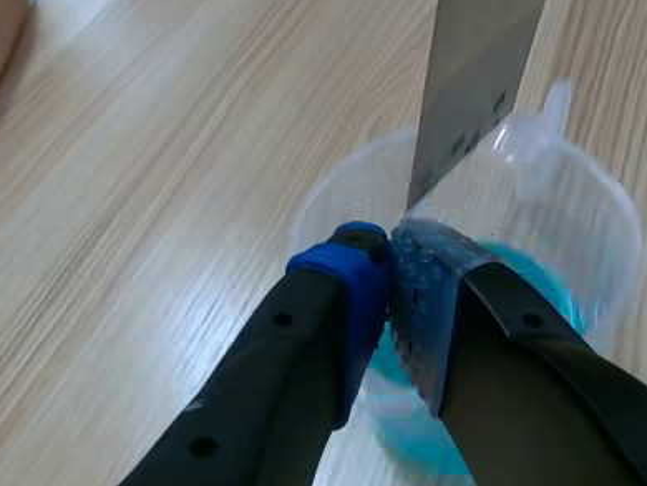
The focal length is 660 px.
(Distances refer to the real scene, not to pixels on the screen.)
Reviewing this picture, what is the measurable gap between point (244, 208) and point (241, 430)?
25.1 cm

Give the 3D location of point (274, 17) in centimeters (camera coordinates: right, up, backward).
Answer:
(-3.2, 14.8, -42.4)

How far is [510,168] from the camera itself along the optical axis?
21.2 cm

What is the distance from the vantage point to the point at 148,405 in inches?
10.19

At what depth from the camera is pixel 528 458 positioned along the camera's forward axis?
0.085m

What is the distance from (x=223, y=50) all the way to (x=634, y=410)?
378mm

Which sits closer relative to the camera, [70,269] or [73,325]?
[73,325]

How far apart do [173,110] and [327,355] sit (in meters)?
0.309

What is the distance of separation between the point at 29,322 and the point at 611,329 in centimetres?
24.6

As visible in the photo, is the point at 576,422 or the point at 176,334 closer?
the point at 576,422

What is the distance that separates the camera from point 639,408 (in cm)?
7.2

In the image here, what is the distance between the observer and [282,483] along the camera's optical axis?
0.079 meters

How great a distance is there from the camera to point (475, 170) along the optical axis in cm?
21.7

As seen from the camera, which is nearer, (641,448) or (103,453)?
(641,448)

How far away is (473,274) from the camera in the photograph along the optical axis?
0.102m

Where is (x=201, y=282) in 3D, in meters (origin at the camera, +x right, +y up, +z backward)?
(-0.054, -0.018, -0.293)

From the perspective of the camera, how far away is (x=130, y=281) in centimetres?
30.1

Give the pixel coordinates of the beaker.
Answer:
[579,199]
